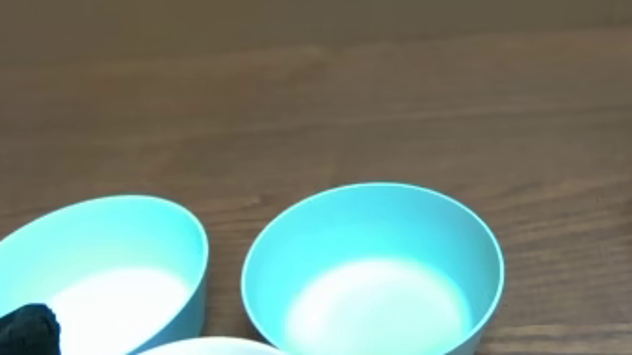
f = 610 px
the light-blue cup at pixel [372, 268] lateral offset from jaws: 0.6 cm to the right
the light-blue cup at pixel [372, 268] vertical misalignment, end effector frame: 14.6 cm down
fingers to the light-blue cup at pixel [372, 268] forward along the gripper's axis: 19.2 cm
